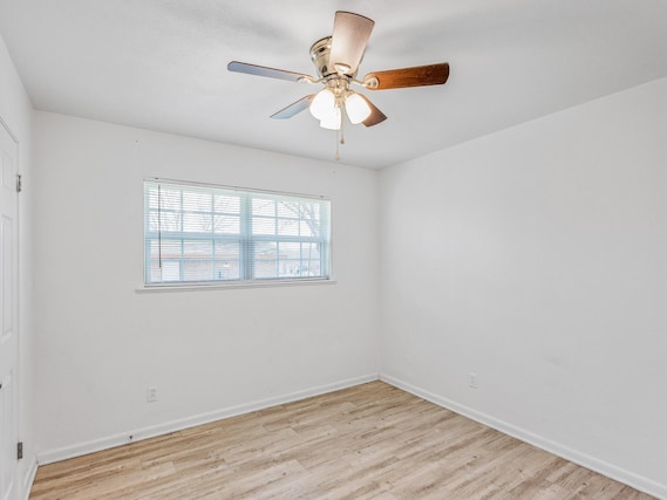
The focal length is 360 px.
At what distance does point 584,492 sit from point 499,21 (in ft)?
8.67

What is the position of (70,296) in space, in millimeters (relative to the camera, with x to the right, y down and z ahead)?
(-1878, 334, 2566)

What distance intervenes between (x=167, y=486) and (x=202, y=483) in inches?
8.1

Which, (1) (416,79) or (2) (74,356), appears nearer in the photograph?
(1) (416,79)

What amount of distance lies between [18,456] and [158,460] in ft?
2.71

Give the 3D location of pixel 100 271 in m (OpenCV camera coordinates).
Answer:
(-1.73, 0.16, 2.67)

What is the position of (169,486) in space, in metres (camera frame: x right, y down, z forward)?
(-1.01, 1.46, 2.23)

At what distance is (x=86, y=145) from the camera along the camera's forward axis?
262cm

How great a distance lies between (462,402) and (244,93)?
3.09 m

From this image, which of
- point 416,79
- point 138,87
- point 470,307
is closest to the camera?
point 416,79

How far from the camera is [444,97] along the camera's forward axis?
2345mm

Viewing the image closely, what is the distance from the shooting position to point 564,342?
260 cm

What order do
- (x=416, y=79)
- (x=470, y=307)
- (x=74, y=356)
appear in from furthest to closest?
1. (x=470, y=307)
2. (x=74, y=356)
3. (x=416, y=79)

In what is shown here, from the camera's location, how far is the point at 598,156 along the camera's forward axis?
242 cm

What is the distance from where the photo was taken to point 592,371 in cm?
245

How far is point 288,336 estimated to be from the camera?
3.56 metres

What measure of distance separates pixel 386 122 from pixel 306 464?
252cm

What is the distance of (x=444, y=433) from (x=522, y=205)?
6.27 ft

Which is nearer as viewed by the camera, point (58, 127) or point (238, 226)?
point (58, 127)

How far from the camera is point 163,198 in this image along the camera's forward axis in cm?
296

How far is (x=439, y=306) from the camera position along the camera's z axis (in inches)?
139

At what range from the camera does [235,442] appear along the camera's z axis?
9.11ft
